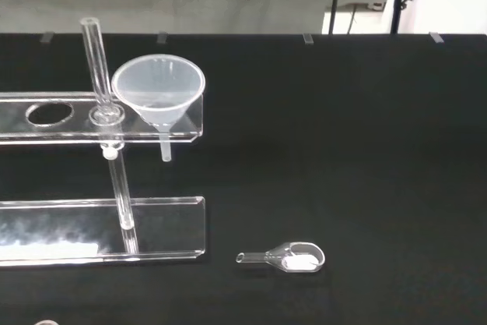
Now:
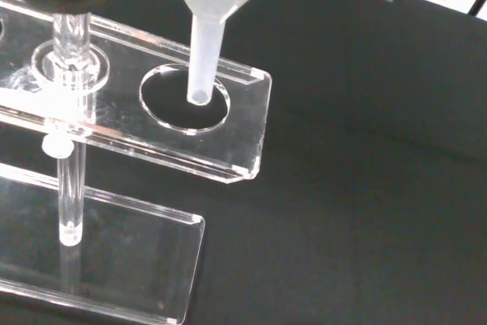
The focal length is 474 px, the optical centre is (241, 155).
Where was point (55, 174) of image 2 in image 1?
[109, 197]
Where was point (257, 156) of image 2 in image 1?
[200, 126]
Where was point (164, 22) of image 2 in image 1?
hidden
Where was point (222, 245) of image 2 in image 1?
[218, 210]
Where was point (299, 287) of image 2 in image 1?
[272, 220]
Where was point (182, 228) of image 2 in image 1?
[191, 206]
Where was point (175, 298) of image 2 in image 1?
[197, 242]
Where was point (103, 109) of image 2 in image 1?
[125, 126]
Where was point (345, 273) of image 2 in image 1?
[300, 206]
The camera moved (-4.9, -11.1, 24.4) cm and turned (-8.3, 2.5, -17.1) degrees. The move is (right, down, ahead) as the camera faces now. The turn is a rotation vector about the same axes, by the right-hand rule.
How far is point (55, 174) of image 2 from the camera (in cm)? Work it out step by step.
Same point in image 1: (109, 197)
Lens distortion: small
Without the rotation = (109, 197) rotated by (8.3, -2.5, 17.1) degrees = (90, 85)
Disparity in y = 85 - 174 = -89 px
Pixels from centre = 85 - 155 = -70 px
Depth = (focal length * move down - pixels from centre * move ahead) / disparity = (474 * (-11.1) - (-70) * 24.4) / (-89) = (-5261.4 - (-1708)) / (-89) = -3553.4 / (-89) = 39.9 cm
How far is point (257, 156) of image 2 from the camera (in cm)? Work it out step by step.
Same point in image 1: (200, 126)
Lens distortion: small
Without the rotation = (200, 126) rotated by (8.3, -2.5, 17.1) degrees = (199, 42)
Disparity in y = 42 - 156 = -114 px
Pixels from centre = 42 - 155 = -113 px
Depth = (focal length * move down - pixels from centre * move ahead) / disparity = (474 * (-11.1) - (-113) * 24.4) / (-114) = (-5261.4 - (-2757.2)) / (-114) = -2504.2 / (-114) = 22.0 cm
